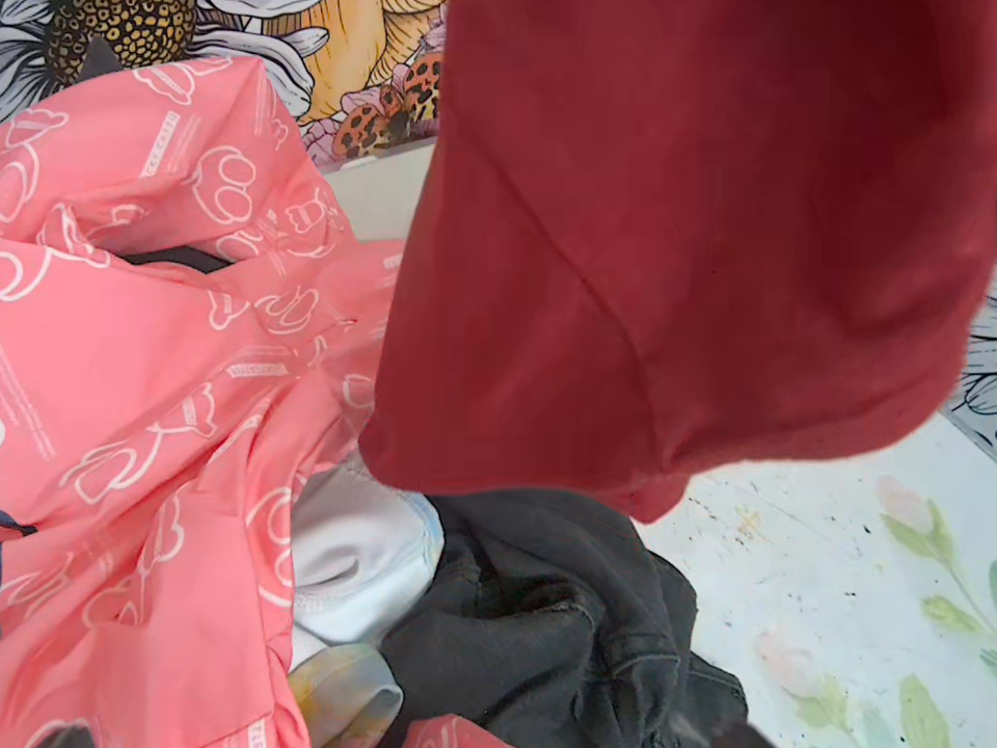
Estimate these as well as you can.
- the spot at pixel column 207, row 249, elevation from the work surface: 3.9 inches
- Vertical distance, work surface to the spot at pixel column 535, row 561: 2.5 inches
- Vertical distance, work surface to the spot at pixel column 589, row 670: 2.5 inches
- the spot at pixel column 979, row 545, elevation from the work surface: 0.0 inches
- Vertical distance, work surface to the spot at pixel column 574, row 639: 3.4 inches
